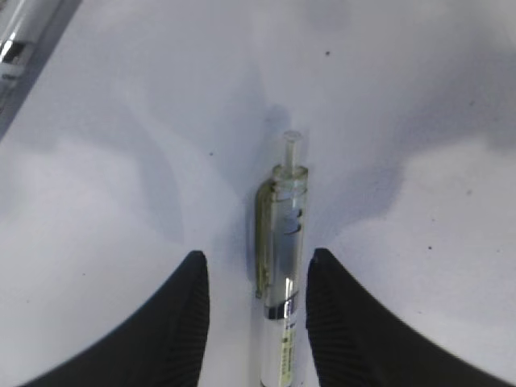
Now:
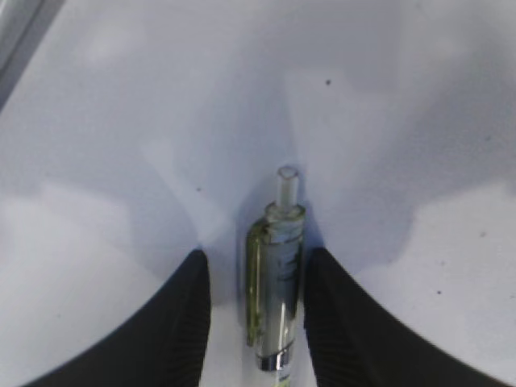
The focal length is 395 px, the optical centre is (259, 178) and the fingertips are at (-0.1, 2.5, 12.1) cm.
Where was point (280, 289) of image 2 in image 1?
[286, 242]
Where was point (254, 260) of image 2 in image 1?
[262, 217]
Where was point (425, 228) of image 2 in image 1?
[415, 186]
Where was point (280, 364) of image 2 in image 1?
[286, 313]
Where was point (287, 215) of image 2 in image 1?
[292, 174]
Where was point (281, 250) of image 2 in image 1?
[287, 206]
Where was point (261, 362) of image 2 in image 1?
[269, 311]
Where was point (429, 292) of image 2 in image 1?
[420, 247]
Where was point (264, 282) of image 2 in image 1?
[271, 237]
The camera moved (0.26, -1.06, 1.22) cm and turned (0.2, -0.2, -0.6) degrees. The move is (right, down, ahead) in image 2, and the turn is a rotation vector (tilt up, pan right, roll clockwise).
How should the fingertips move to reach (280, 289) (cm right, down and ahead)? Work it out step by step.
Same point in image 1: (286, 242)
Lens distortion: small
Corrected for the turn = (286, 242) rotated by (-0.2, 0.2, 0.6) degrees = (287, 244)
Parallax in y = 244 - 289 = -45 px
Pixels from centre = 244 - 178 = 66 px
Depth = (focal length · move down - pixels from centre · move ahead) / parallax = (395 · (-1.06) - 66 · 1.22) / (-45) = (-418.7 - 80.52) / (-45) = -499.22 / (-45) = 11.1 cm
Right of the camera = (x - centre x) · depth / focal length = (280 - 259) · 11.1 / 395 = 0.6 cm
Down from the camera = (y - centre y) · depth / focal length = (289 - 178) · 11.1 / 395 = 3.1 cm
From the fingertips = (right, down, depth) - fingertips = (0.6, 3.1, 11.1) - (-0.1, 2.5, 12.1) = (0.7, 0.6, -1.0) cm
Is that point where the fingertips would close? yes
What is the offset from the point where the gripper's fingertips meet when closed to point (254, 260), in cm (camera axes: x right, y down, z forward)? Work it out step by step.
Same point in image 1: (262, 217)
Lens distortion: small
Corrected for the turn = (262, 217) rotated by (-0.2, 0.2, 0.6) degrees = (263, 218)
Parallax in y = 218 - 260 = -42 px
Pixels from centre = 218 - 178 = 40 px
Depth = (focal length · move down - pixels from centre · move ahead) / parallax = (395 · (-1.06) - 40 · 1.22) / (-42) = (-418.7 - 48.8) / (-42) = -467.5 / (-42) = 11.1 cm
Right of the camera = (x - centre x) · depth / focal length = (254 - 259) · 11.1 / 395 = -0.1 cm
Down from the camera = (y - centre y) · depth / focal length = (260 - 178) · 11.1 / 395 = 2.3 cm
From the fingertips = (right, down, depth) - fingertips = (-0.1, 2.3, 11.1) - (-0.1, 2.5, 12.1) = (0.0, -0.2, -1.0) cm
Is that point where the fingertips would close? yes
